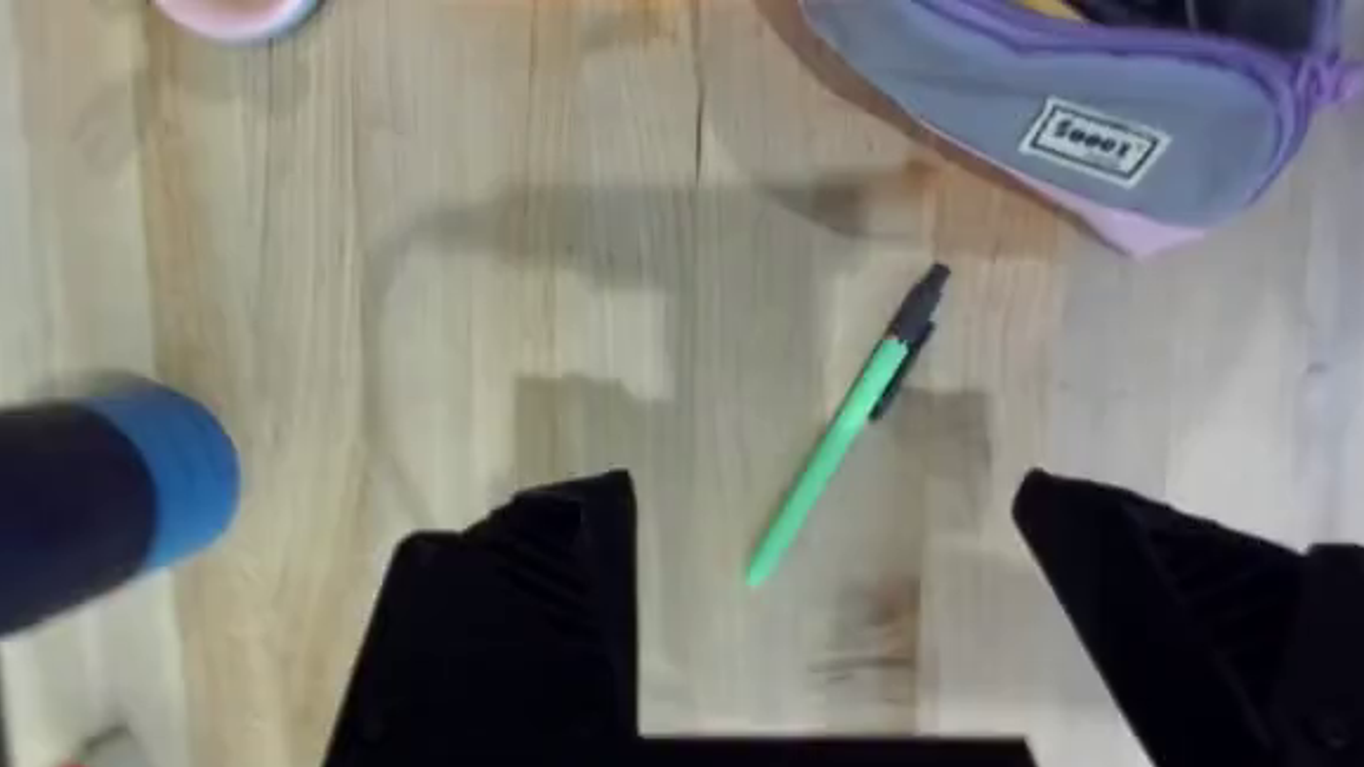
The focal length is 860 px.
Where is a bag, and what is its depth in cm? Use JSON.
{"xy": [1065, 107], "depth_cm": 26.5}
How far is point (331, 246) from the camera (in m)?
0.351
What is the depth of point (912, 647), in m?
0.354
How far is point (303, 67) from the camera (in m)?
0.342
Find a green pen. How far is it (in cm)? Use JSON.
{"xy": [836, 430], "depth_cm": 33.7}
